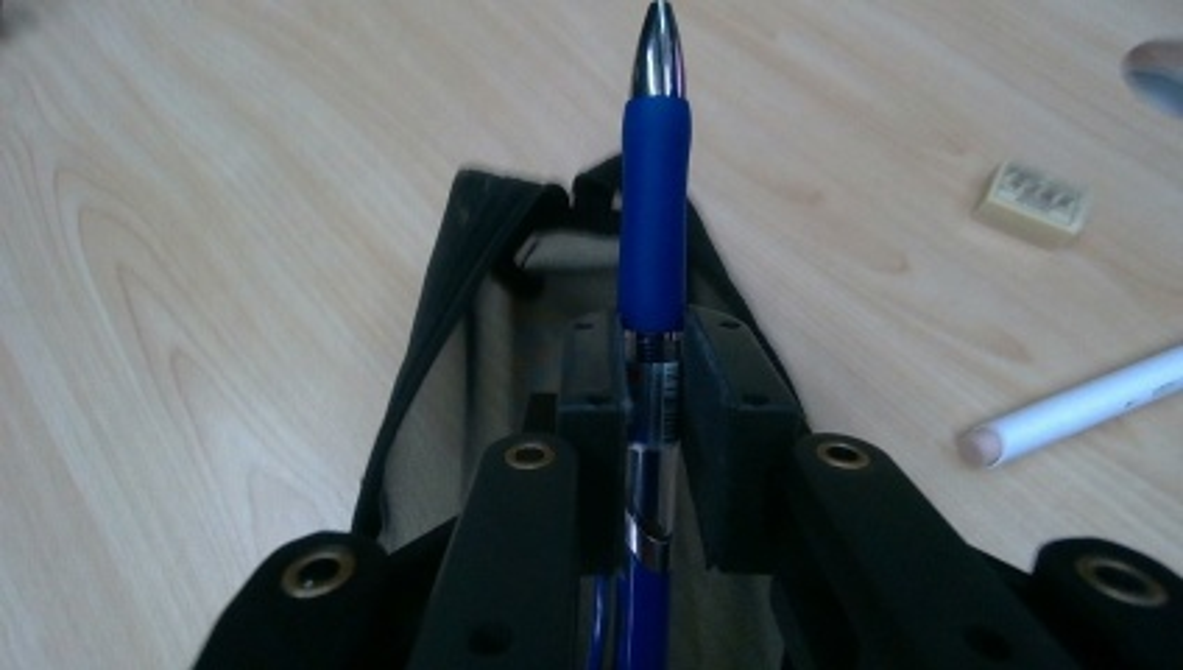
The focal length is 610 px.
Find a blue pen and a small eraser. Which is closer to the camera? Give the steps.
Blue pen: at (651, 286), depth ≈ 9.7 cm
Small eraser: at (1033, 205), depth ≈ 22.2 cm
Comparison: 9.7 < 22.2
Closer: blue pen
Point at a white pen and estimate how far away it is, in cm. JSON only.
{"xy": [1000, 439], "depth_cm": 18.6}
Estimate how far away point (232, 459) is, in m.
0.204
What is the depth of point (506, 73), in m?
0.275
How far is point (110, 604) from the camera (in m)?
0.185
